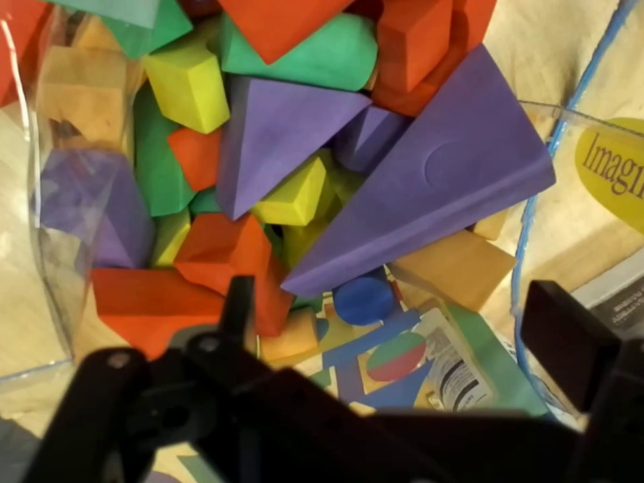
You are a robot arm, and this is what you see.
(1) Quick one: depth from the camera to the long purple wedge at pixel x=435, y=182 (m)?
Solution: Roughly 0.247 m.
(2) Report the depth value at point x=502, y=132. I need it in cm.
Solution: Roughly 23.6 cm.
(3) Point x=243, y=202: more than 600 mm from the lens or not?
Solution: No.
